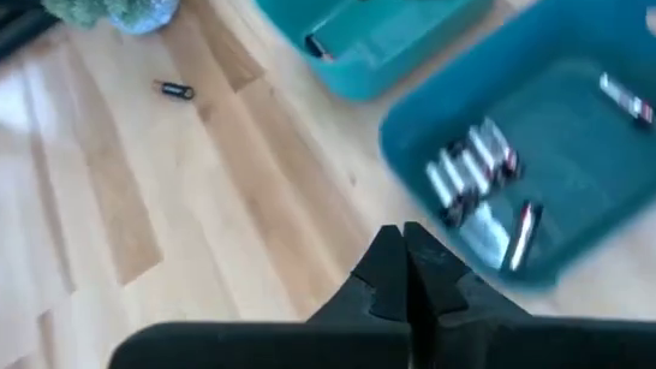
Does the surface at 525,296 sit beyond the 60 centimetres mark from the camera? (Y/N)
N.

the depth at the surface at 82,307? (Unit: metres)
0.369 metres.

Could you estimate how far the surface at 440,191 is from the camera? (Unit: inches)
11.5 inches.

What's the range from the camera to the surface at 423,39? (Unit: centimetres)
30.6 centimetres.

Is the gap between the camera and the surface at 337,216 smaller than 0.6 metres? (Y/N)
Y.

